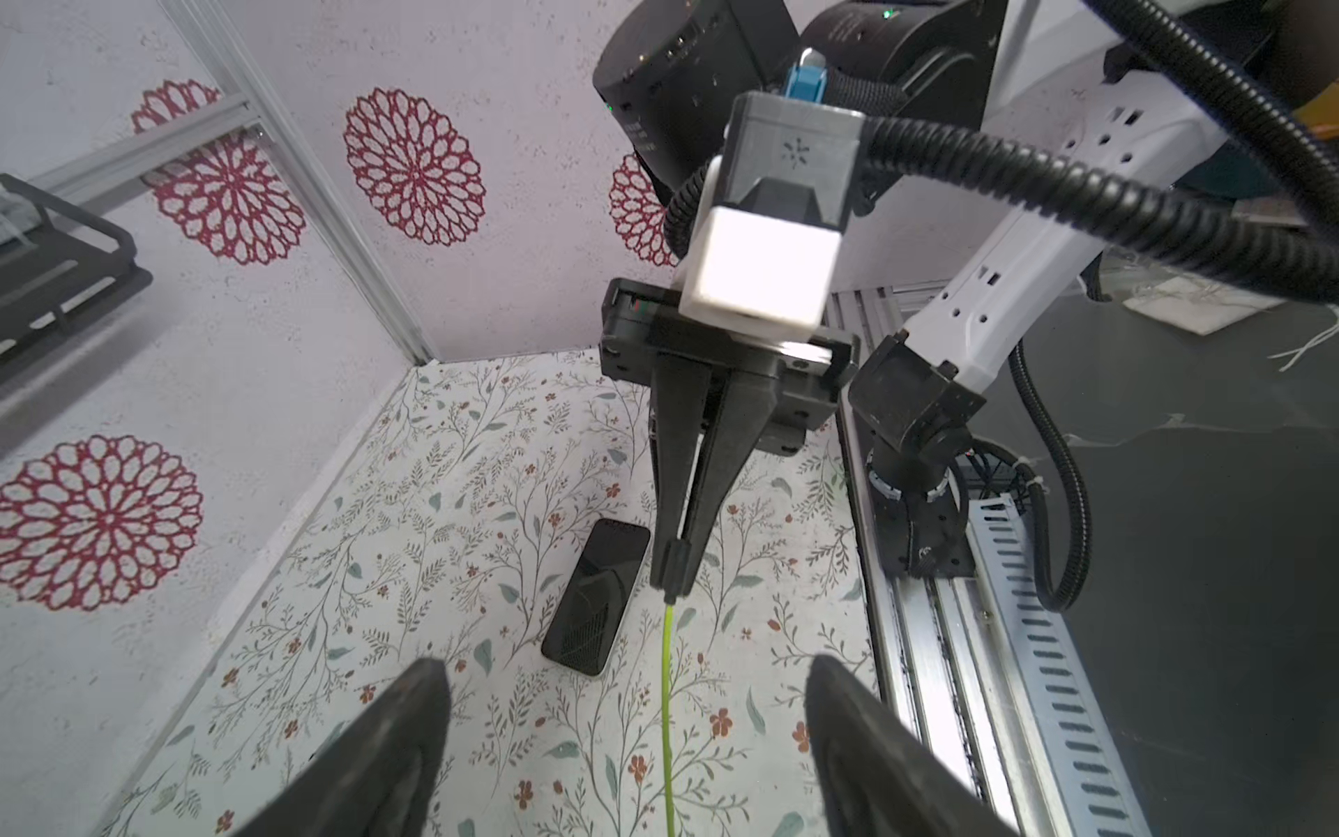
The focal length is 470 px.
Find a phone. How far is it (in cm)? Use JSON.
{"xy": [579, 640], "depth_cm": 44.0}
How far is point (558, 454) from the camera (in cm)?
61.5
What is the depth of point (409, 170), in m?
0.69
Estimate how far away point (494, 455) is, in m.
0.65
